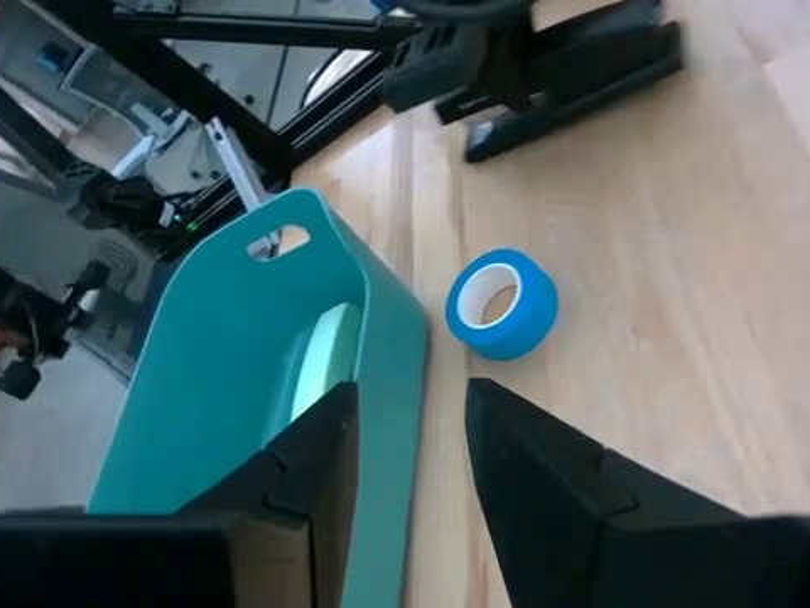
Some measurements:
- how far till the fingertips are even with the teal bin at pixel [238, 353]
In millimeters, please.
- 311 millimeters.
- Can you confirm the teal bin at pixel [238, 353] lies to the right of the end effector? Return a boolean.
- False
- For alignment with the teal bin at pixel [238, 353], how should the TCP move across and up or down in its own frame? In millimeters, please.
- Left: 110 millimeters; down: 136 millimeters.
